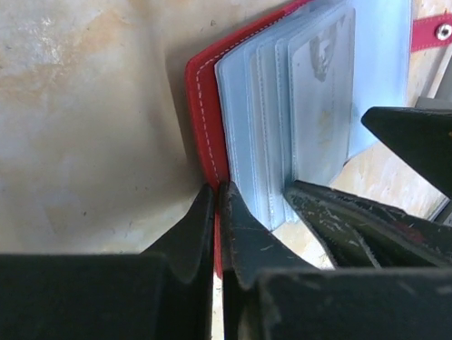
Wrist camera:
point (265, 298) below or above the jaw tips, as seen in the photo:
below
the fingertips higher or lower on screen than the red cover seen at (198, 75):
lower
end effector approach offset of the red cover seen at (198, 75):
16 mm
